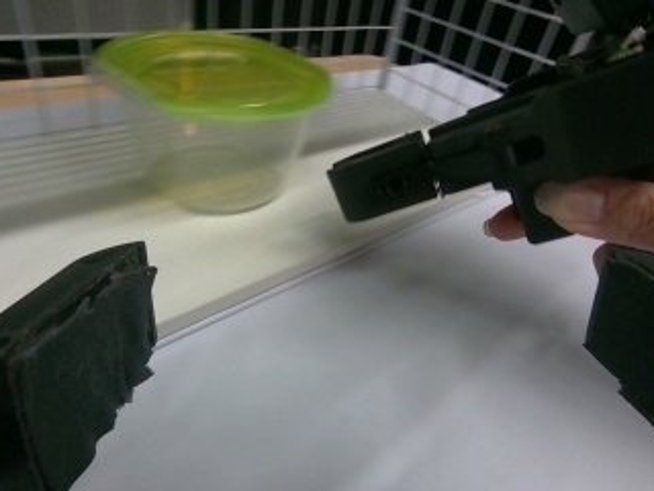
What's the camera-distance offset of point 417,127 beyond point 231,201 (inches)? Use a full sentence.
The additional distance from the camera to point 417,127, beyond point 231,201, is 5.5 inches.
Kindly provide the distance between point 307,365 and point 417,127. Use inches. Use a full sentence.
The vector from point 307,365 to point 417,127 has a length of 9.5 inches.
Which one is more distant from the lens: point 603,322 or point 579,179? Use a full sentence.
Of point 603,322 and point 579,179, the one farther from the camera is point 579,179.
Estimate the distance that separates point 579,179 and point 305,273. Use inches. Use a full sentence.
The distance from point 579,179 to point 305,273 is 5.0 inches.
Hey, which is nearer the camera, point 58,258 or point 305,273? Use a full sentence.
Between point 58,258 and point 305,273, the one closer to the camera is point 58,258.
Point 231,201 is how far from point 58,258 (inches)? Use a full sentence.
The direct distance between point 58,258 and point 231,201 works out to 3.1 inches.
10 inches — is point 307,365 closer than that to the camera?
yes
